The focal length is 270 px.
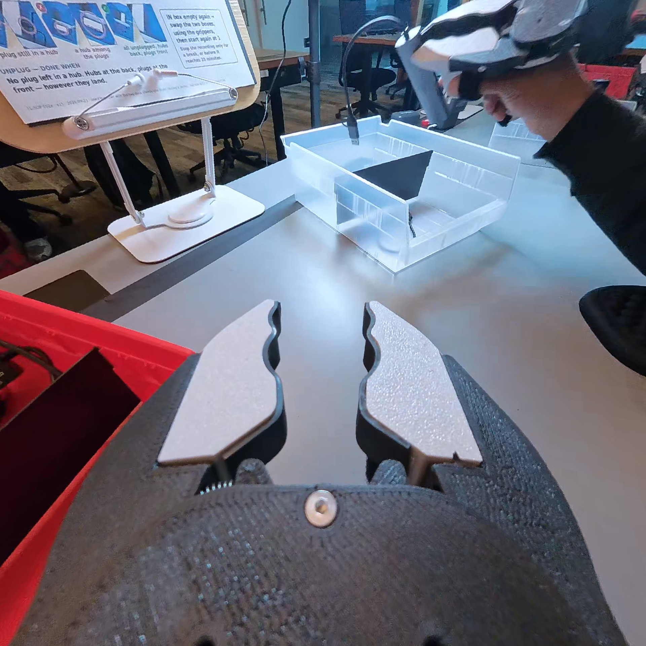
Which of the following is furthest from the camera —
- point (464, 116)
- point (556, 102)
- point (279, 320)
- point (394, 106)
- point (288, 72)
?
point (394, 106)

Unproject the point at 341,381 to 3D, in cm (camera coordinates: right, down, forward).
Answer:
(1.8, 5.7, 26.4)

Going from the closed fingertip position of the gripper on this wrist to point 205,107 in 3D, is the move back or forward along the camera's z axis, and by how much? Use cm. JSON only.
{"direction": "forward", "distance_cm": 21.4}

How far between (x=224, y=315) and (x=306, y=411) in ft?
0.512

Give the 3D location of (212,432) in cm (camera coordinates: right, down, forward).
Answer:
(-2.7, 2.7, 6.7)

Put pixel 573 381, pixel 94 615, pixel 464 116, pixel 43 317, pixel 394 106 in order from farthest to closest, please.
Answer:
pixel 394 106 > pixel 464 116 > pixel 573 381 > pixel 43 317 > pixel 94 615

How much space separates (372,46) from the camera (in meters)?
2.686

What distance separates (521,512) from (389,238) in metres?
0.324

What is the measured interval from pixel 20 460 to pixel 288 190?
0.527 m

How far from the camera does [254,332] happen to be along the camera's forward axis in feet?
0.336

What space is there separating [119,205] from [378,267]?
7.237ft

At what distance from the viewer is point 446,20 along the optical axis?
0.945 feet

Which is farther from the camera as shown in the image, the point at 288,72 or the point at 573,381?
the point at 288,72

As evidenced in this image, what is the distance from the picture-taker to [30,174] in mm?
2363

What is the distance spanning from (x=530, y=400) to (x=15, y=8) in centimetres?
58.6

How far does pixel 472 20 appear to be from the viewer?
28.2cm

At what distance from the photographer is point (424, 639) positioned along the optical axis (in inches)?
1.45

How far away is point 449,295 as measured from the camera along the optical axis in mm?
340

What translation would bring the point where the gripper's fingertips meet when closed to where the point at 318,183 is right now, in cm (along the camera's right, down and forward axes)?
(-0.7, -20.2, 26.7)

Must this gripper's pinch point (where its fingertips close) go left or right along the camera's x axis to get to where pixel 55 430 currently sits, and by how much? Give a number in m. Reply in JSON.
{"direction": "left", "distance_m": 0.182}

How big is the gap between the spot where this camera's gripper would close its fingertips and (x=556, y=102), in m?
0.364

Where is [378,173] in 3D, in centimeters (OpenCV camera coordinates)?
(8.5, -23.0, 41.5)

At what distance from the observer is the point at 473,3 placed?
281 millimetres

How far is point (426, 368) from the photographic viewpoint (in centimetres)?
8.7

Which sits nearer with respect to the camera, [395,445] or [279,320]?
[395,445]

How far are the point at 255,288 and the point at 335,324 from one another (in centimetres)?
11.9

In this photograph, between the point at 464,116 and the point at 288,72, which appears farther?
the point at 288,72
